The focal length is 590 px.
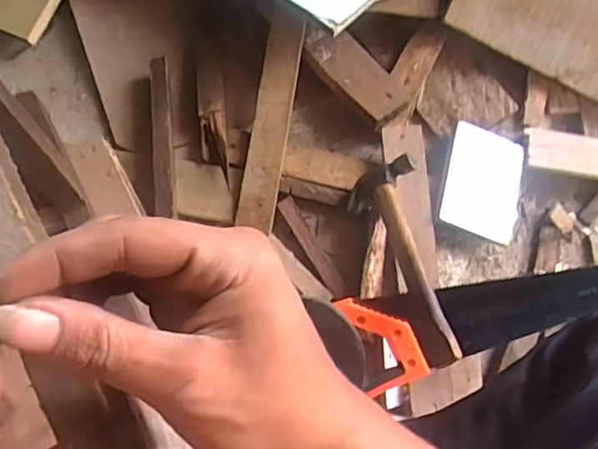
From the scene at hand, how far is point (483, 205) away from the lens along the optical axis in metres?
0.753

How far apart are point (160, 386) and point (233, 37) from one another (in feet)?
2.236

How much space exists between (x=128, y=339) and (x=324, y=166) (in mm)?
576

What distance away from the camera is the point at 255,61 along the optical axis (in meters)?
0.816

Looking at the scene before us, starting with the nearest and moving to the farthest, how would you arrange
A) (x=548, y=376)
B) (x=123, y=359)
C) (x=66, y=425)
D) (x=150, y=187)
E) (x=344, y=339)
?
(x=123, y=359) < (x=66, y=425) < (x=548, y=376) < (x=344, y=339) < (x=150, y=187)

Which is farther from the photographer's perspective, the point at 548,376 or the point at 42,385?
the point at 548,376

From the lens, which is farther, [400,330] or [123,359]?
[400,330]

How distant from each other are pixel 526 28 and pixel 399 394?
0.492 metres

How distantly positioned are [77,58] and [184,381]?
0.718 meters

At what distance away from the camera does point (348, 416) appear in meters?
0.222

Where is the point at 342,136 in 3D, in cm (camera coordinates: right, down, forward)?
(5.8, -11.8, 79.5)

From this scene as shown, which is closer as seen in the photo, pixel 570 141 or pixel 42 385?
pixel 42 385

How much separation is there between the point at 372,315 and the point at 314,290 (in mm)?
83

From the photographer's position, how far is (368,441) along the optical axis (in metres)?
0.223

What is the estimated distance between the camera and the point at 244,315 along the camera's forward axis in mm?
203

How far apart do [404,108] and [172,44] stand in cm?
31.7

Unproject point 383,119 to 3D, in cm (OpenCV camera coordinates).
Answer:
(10.5, -13.1, 74.0)

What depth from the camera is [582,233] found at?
2.613ft

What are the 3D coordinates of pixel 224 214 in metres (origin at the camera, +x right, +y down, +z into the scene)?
(-0.092, -0.012, 0.735)

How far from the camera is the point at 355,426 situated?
223 millimetres

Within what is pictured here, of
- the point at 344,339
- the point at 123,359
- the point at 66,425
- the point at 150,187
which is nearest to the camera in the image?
the point at 123,359

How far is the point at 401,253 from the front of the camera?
65.7cm

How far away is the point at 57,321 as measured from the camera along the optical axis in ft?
0.617
